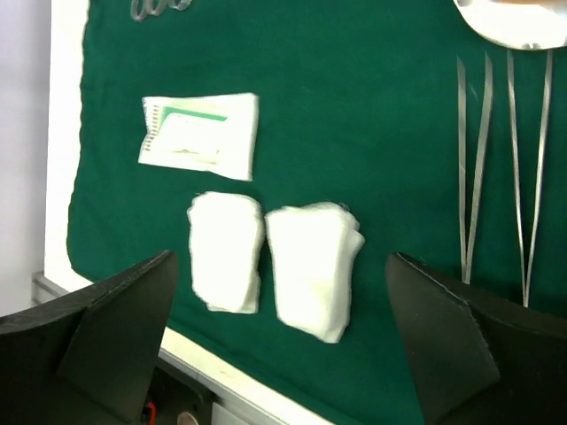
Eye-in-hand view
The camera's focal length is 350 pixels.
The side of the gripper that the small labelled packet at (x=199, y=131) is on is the left.
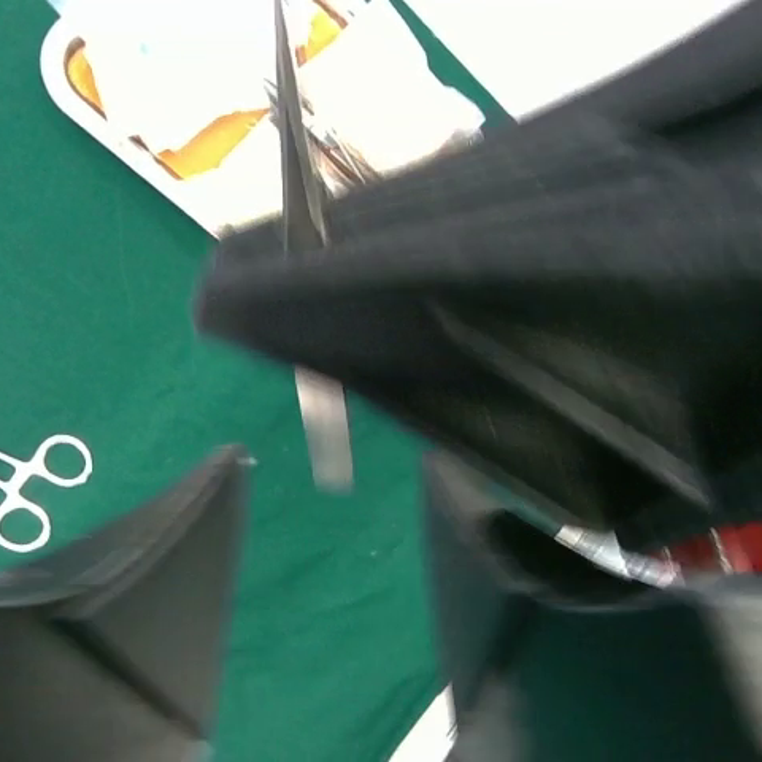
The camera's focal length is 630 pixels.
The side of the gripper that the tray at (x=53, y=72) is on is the left.
